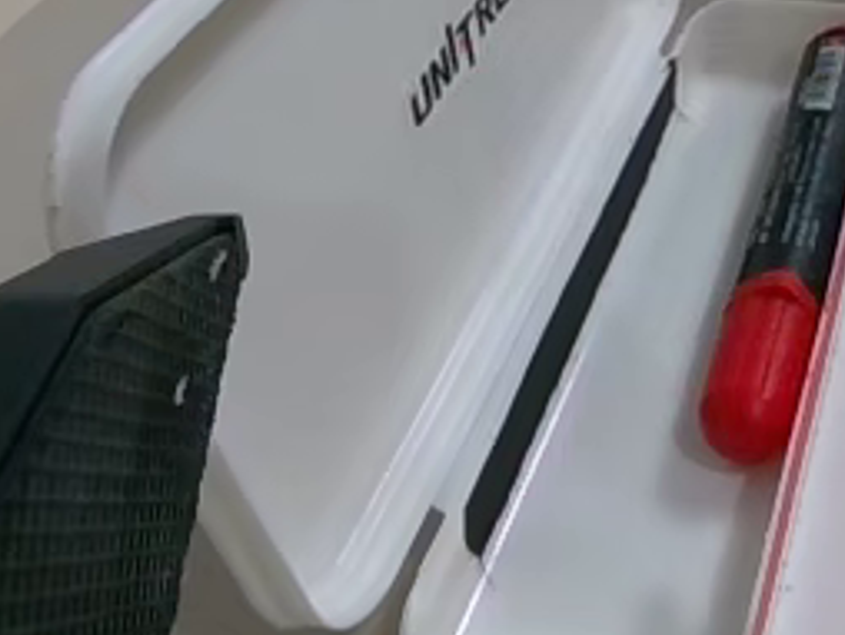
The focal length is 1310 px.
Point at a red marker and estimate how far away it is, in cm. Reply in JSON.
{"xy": [776, 260], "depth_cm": 22.5}
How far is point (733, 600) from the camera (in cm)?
18.7
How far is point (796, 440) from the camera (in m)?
0.195
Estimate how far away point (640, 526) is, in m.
0.199
